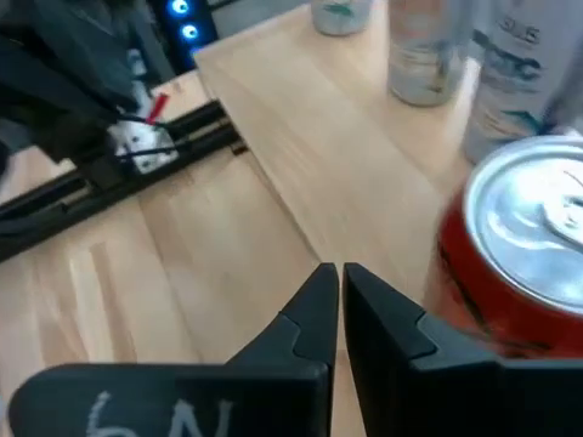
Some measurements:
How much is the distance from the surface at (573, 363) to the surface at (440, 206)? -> Straight line: 22.3 centimetres.
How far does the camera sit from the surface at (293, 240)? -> Around 42.4 centimetres.
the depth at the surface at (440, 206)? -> I'd say 24.6 centimetres.
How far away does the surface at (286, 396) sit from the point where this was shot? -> It's roughly 3.6 centimetres from the lens.
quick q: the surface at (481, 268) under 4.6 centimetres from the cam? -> nope
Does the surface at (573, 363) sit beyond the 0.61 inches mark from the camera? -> yep
